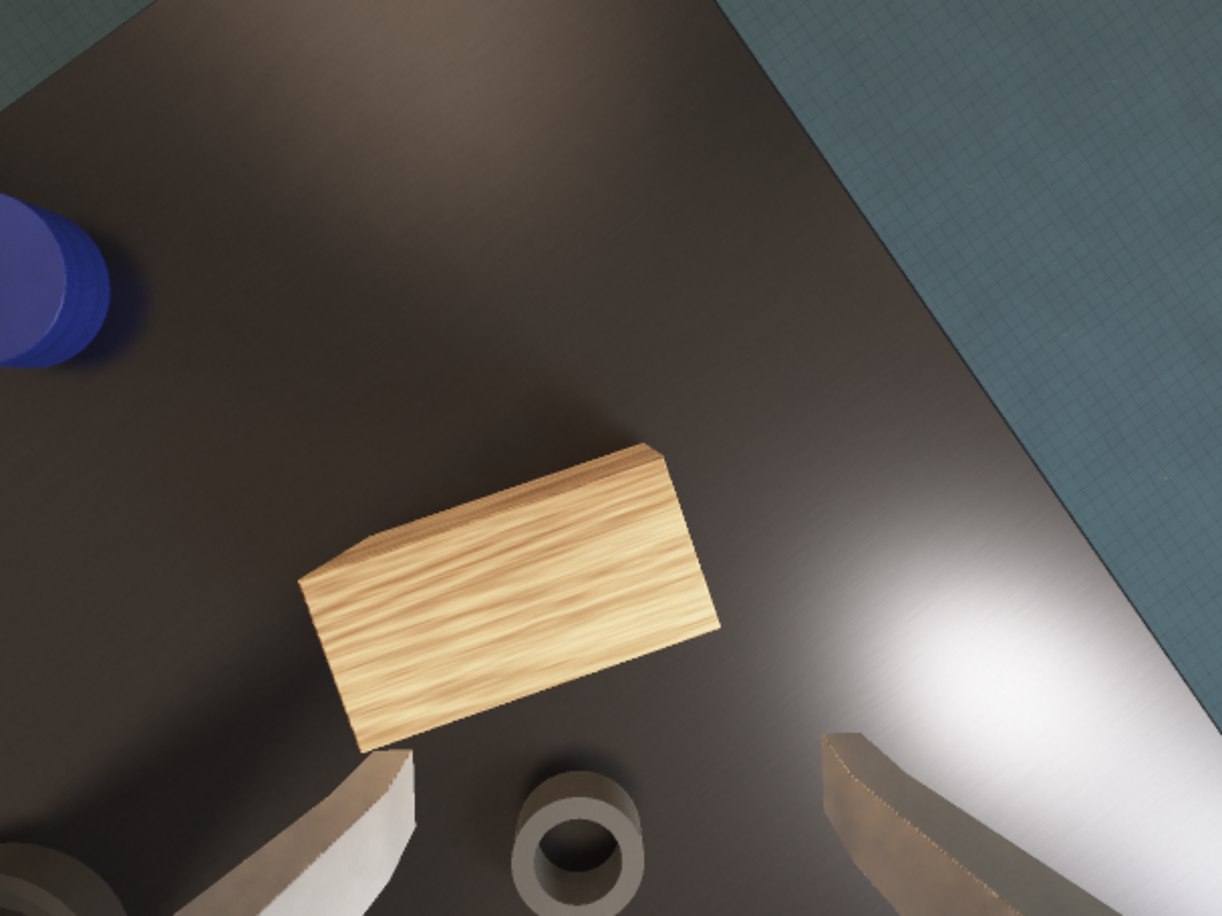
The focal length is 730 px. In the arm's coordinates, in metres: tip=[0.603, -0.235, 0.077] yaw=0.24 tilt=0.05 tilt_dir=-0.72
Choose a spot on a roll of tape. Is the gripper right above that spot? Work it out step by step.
Roll of tape: at (578, 886)
Where the gripper would land: (608, 666)
Gap right in the image ≈ -0.013 m
Gap up in the image ≈ -0.105 m
Image right, in the arm's axes = (cos(yaw), sin(yaw)) = (cos(0.24), sin(0.24)) = (0.971, 0.238)
Image up, in the arm's axes = (-sin(yaw), cos(yaw)) = (-0.238, 0.971)
Move = gap right × image right + gap up × image up = -0.013 × (0.971, 0.238) + (-0.105) × (-0.238, 0.971) = (0.012, -0.105) m
Goal = tip + move = (0.603, -0.235) + (0.012, -0.105) = (0.615, -0.340) m
Distance to move = √(0.012² + (-0.105)²) = 0.106 m
Lined up (within 0.02 m)? 0.106 ≥ 0.02, so no
